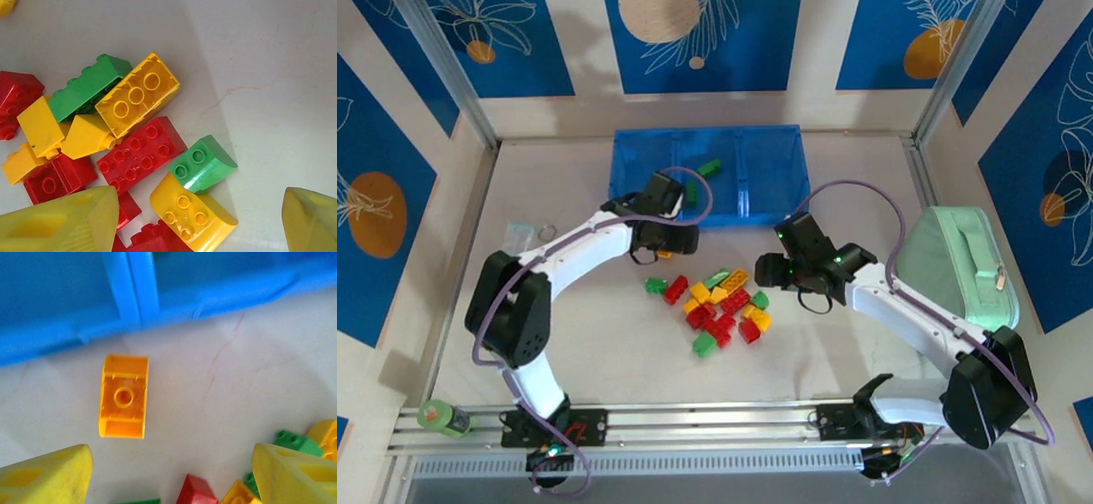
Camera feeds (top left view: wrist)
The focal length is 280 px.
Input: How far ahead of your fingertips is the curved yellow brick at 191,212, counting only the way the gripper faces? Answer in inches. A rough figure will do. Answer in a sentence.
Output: To be level with the curved yellow brick at 191,212, the gripper must still advance 3 in.
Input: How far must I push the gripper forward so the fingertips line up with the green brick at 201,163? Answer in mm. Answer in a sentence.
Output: The approach depth from the fingertips to the green brick at 201,163 is about 76 mm.
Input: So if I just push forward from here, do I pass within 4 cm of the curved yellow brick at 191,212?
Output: No.
